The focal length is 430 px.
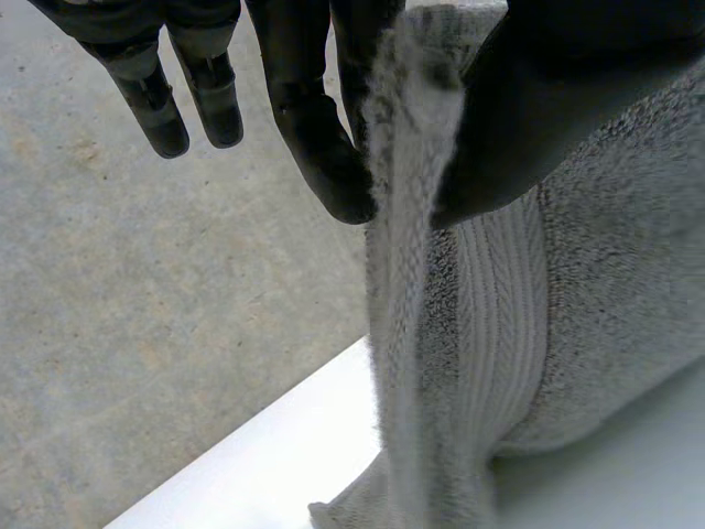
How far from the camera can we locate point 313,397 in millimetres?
584

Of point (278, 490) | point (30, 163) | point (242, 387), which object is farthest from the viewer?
point (242, 387)

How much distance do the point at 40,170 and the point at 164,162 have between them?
13.9 centimetres

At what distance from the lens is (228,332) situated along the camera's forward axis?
0.606 meters

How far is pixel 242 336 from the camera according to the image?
0.615m

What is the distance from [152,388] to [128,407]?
0.114ft

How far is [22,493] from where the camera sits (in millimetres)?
495

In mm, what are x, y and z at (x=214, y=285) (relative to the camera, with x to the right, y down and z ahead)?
(-193, 25, 599)

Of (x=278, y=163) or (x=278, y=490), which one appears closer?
(x=278, y=490)

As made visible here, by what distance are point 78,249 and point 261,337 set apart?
0.849ft

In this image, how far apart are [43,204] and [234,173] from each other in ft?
0.764

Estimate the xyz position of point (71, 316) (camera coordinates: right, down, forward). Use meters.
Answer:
(-0.343, 0.059, 0.521)

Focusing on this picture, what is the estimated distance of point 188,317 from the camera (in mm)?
583

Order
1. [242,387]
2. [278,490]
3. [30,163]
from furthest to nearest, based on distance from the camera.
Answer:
[242,387] → [30,163] → [278,490]

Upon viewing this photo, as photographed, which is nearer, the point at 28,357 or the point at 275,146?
the point at 28,357

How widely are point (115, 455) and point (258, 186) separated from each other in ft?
1.313

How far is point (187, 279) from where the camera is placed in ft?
1.915

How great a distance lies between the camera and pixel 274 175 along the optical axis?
2.115ft

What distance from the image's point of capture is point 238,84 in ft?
2.049

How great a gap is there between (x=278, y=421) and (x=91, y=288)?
0.946ft

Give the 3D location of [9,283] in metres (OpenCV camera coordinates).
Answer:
(-0.397, 0.018, 0.494)

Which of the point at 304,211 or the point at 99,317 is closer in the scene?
the point at 99,317

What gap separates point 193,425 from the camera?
1.904 ft
